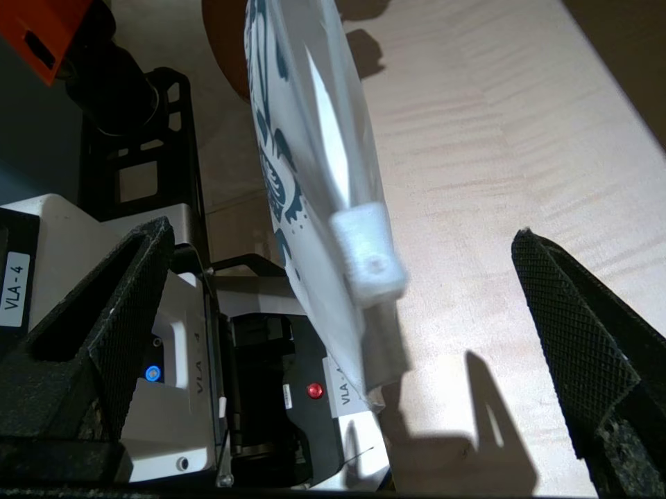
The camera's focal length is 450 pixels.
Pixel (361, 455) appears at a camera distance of 739 mm.
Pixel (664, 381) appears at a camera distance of 75 mm.
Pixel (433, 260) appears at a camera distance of 287 mm.
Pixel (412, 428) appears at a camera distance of 253 mm.
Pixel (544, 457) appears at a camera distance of 235 mm.
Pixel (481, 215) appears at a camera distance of 292 mm.
